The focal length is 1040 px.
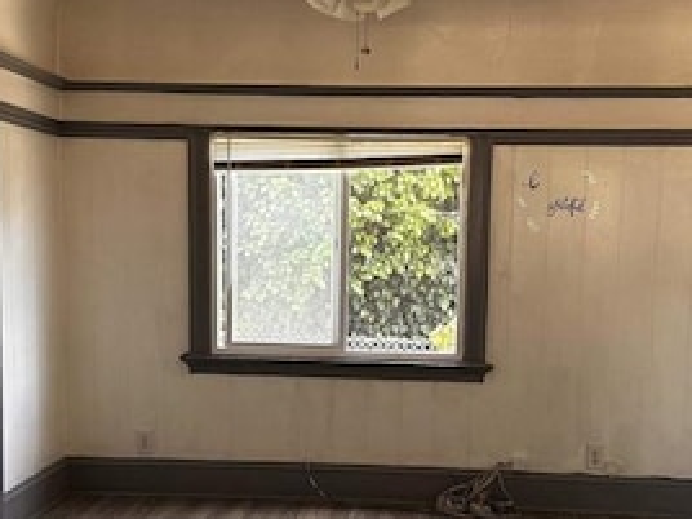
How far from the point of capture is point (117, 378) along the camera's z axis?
575 cm

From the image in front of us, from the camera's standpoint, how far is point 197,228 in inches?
223

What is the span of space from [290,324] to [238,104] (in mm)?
1206

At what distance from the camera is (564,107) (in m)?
5.47

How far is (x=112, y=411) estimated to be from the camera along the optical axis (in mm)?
5752

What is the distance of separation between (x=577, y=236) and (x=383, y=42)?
4.69ft

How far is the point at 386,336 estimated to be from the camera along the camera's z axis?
569cm

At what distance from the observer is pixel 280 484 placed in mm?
5661

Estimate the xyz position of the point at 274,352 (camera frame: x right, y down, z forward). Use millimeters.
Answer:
(-391, 519, 5714)

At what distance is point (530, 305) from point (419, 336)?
2.05 feet

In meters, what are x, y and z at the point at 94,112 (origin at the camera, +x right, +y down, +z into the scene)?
(-1.35, -0.77, 5.71)

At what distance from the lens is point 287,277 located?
5.72 metres

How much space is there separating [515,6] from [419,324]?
172cm

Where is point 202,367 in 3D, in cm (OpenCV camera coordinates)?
(-79, 60, 569)

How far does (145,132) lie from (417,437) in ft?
7.21

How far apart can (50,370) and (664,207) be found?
334 cm

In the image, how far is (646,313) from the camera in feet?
17.8

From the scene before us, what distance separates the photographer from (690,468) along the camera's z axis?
5.40 metres
